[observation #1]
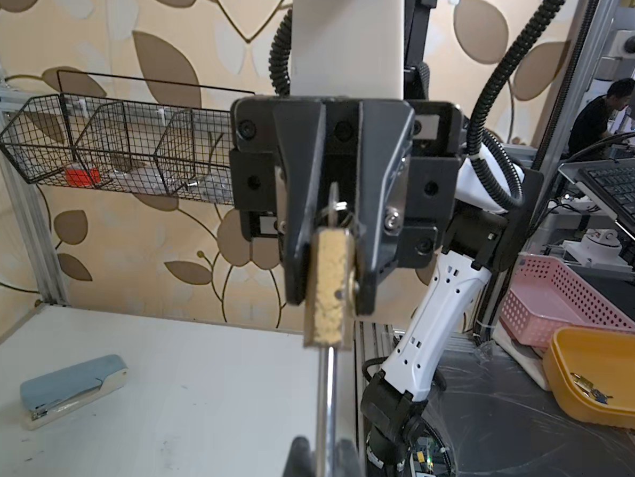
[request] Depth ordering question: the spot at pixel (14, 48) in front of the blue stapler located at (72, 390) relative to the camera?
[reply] no
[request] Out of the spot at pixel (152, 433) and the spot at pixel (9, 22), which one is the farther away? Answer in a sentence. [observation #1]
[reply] The spot at pixel (9, 22) lies farther out.
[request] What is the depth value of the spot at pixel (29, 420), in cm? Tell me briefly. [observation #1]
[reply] About 55.9 cm from the camera.
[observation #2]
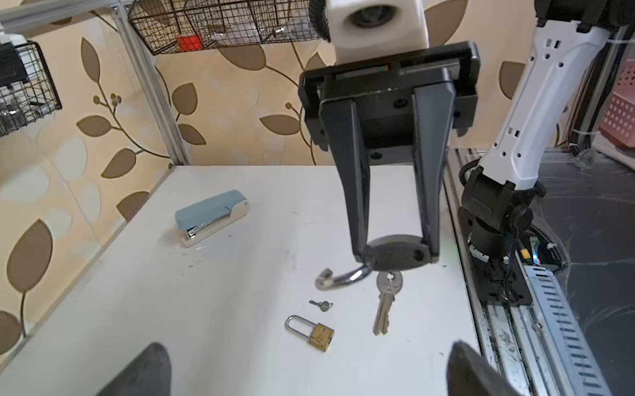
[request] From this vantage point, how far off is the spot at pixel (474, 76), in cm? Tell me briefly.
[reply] Looks like 17.6 cm.
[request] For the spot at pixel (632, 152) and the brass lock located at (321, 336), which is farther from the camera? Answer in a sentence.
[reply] It would be the spot at pixel (632, 152).
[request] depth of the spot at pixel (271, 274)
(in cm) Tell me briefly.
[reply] Roughly 57.6 cm.
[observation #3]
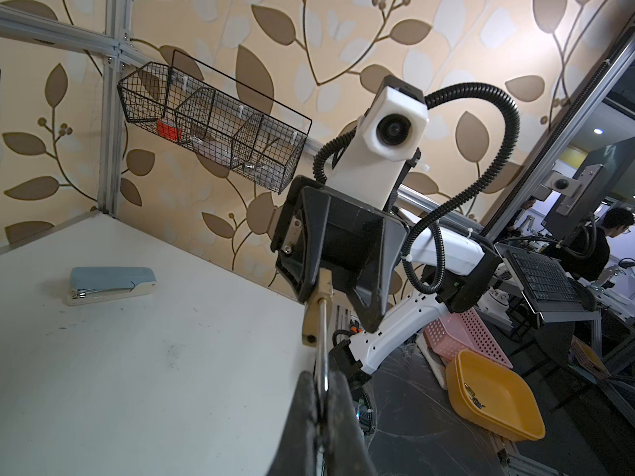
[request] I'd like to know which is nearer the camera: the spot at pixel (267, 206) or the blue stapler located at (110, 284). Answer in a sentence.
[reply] The nearer one is the blue stapler located at (110, 284).
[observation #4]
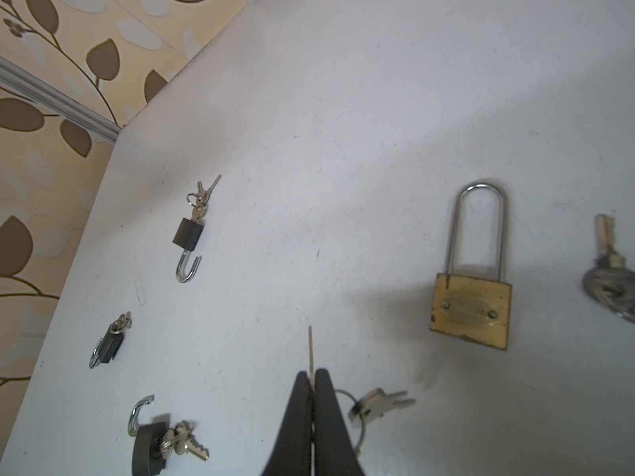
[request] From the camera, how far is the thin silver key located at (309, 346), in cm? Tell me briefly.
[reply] About 15.5 cm.
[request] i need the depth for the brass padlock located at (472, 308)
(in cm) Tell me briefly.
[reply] Estimated at 11.7 cm.
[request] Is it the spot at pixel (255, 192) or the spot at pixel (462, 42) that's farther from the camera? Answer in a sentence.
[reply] The spot at pixel (255, 192) is further away.
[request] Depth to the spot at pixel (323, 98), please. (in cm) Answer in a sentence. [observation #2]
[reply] It's about 18.0 cm away.
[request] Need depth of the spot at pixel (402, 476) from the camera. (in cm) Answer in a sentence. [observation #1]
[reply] It's about 51.8 cm away.
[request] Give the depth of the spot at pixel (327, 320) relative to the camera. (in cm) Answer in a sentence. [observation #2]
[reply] Its depth is about 49.9 cm.
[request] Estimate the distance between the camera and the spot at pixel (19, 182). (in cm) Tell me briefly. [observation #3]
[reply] Roughly 57.9 cm.
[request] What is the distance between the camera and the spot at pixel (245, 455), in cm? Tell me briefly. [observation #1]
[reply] About 54.3 cm.
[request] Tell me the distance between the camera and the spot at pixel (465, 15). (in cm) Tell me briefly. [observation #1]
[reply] About 58.9 cm.
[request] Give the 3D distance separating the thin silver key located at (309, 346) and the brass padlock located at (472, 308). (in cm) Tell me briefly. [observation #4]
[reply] Around 8.6 cm, point to point.
